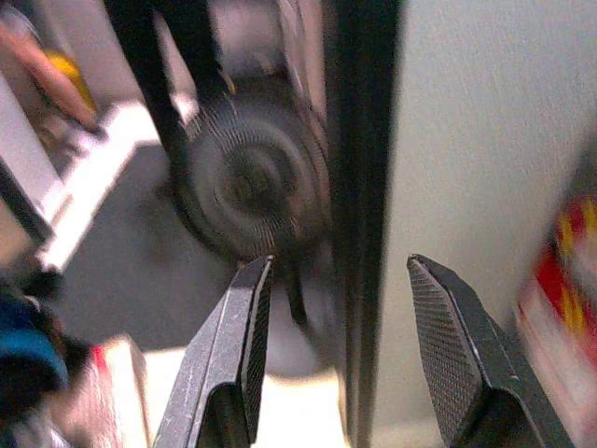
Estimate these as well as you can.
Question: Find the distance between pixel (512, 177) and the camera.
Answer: 36.7 cm

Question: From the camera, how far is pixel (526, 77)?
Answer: 30.5 cm

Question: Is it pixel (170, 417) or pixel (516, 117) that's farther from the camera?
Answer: pixel (516, 117)

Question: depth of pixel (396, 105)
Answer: 33.2 cm

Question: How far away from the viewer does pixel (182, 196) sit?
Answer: 71.3 cm

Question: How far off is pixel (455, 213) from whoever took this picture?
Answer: 39.8 cm

